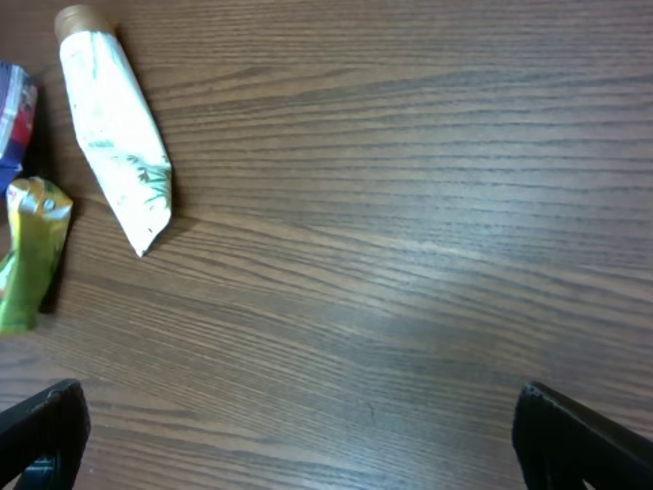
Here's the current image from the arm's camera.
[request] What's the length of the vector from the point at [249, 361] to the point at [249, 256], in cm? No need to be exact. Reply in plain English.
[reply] The distance from the point at [249, 361] to the point at [249, 256] is 8 cm.
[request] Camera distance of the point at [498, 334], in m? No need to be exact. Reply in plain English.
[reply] The point at [498, 334] has a depth from the camera of 0.29 m.
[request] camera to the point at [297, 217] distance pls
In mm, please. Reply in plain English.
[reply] The point at [297, 217] is at a depth of 335 mm.
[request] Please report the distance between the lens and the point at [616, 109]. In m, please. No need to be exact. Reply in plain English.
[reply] In camera coordinates, the point at [616, 109] has a depth of 0.28 m.
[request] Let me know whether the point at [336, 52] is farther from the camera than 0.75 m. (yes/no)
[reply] No.
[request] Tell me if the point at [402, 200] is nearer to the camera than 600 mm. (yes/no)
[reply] Yes.
